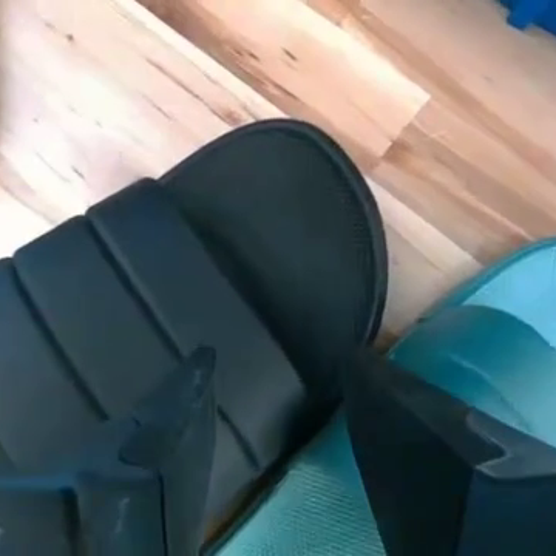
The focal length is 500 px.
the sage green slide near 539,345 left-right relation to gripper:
right
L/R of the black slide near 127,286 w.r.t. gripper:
left
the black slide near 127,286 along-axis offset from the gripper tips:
1.3 in
